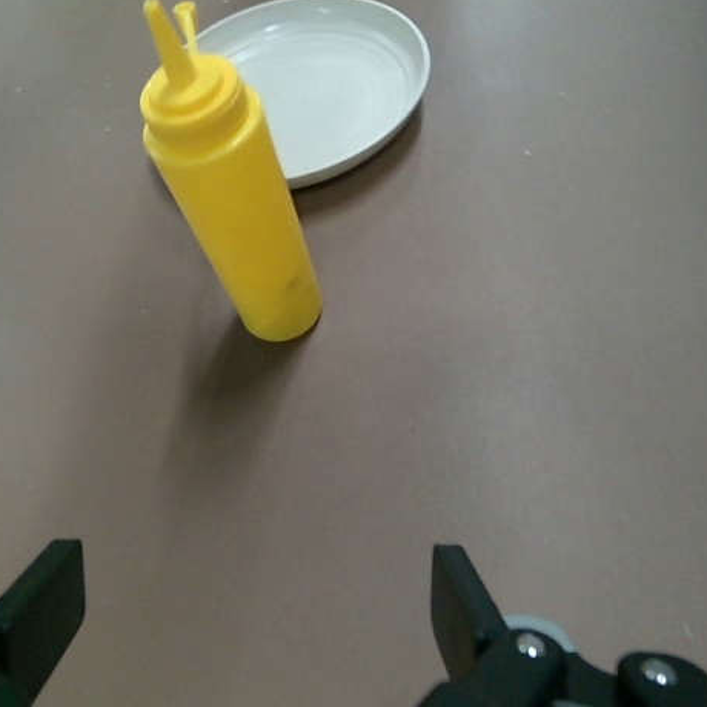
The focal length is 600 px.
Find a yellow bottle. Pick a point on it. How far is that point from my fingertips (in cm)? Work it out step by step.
Where the fingertips would meet: pixel (262, 557), depth ≈ 16.4 cm
Yellow bottle: pixel (208, 134), depth ≈ 20.7 cm
Ahead = object depth - fingertip depth = 20.7 - 16.4 = 4.3 cm
Right of the fingertips ≈ -2.2 cm
Down from the fingertips ≈ -13.2 cm
Distance = sqrt(ahead^2 + right^2 + down^2) = sqrt(4.3^2 + (-2.2)^2 + (-13.2)^2) = 14.1 cm
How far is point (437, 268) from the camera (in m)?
0.328
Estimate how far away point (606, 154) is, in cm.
34.8
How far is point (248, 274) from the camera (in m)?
0.268
